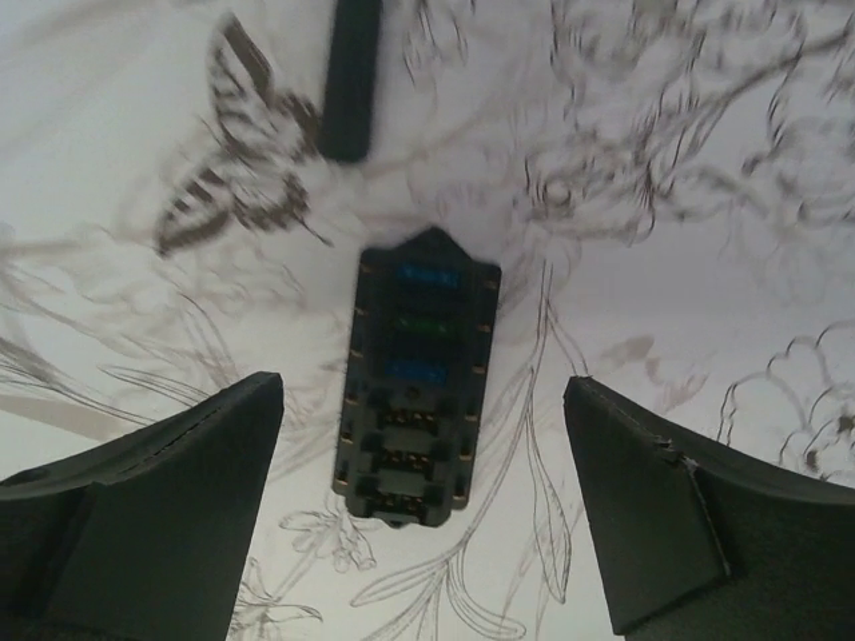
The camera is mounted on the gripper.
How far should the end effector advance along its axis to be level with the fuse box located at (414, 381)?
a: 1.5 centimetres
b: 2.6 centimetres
a
